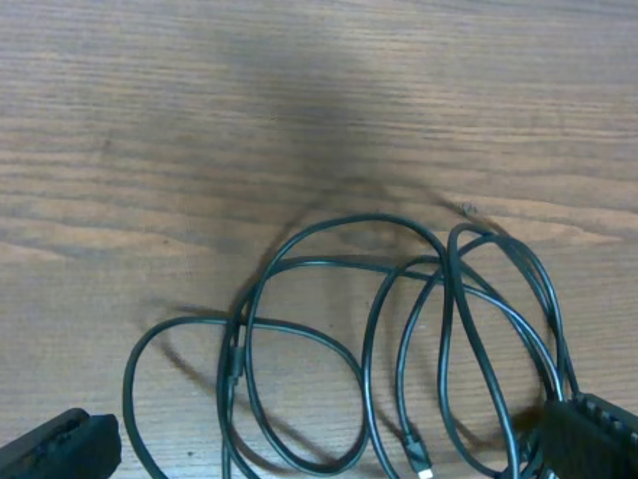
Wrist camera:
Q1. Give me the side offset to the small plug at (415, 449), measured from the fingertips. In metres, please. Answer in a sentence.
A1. Taken left-right from the claw, the small plug at (415, 449) is located 0.053 m right.

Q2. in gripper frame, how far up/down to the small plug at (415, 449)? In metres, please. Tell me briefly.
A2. You'd move 0.150 m down.

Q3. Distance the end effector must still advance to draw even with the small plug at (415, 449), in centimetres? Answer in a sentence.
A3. Measured along the approach axis, the fingertips are short of the small plug at (415, 449) by 13.0 cm.

